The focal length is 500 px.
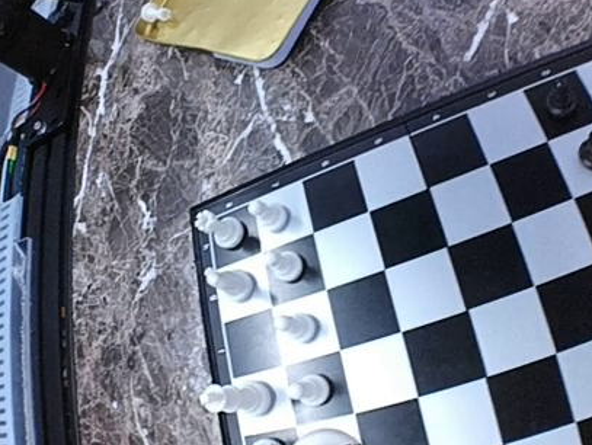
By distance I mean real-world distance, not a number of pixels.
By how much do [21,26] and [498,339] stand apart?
18.42 inches

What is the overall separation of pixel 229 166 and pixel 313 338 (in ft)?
0.44

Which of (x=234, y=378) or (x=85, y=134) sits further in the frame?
(x=85, y=134)

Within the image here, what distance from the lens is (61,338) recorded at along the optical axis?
1.164 ft

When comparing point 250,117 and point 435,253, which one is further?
point 250,117

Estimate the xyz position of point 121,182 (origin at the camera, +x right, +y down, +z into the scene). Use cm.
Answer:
(-13.5, -3.1, 36.9)

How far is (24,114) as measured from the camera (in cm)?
47.3

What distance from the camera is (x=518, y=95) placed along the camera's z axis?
23.0cm

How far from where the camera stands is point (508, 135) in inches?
8.93

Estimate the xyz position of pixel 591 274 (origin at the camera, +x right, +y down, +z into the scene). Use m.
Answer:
(0.128, 0.023, 0.191)

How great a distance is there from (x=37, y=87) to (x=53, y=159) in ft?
0.34

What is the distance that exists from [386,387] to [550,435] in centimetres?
7.8

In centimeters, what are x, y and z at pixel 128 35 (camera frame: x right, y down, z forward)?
(-15.8, -17.5, 43.0)

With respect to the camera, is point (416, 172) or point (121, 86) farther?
point (121, 86)

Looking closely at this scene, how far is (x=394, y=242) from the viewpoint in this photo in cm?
23.9

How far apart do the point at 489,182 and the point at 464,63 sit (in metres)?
0.08

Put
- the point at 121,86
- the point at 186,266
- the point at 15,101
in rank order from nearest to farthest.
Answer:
the point at 186,266
the point at 121,86
the point at 15,101

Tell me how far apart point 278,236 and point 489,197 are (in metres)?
0.11

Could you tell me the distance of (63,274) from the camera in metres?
0.37

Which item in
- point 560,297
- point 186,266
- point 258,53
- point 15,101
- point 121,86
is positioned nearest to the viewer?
point 560,297

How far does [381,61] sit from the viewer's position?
0.29 meters

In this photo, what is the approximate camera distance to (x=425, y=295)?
22.4 cm

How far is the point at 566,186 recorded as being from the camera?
0.21 m
